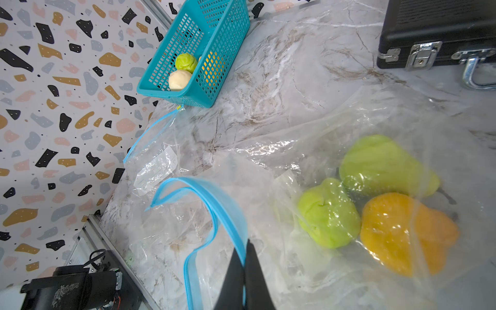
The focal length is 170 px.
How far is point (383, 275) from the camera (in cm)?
20.3
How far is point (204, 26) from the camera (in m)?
0.609
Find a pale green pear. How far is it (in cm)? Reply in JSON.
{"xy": [381, 166], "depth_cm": 21.5}
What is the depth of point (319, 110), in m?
0.317
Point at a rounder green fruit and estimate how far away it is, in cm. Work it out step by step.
Pixel: (328, 213)
Edges: (305, 230), (352, 201)
Apparent span = sqrt((352 - 305)**2 + (230 - 201)**2) = 55 px
Real span ~ 6.9 cm
Depth = focal length * real span / apparent span = 170 * 6.9 / 55 = 21.3 cm
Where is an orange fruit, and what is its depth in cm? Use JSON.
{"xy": [402, 231], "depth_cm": 17.4}
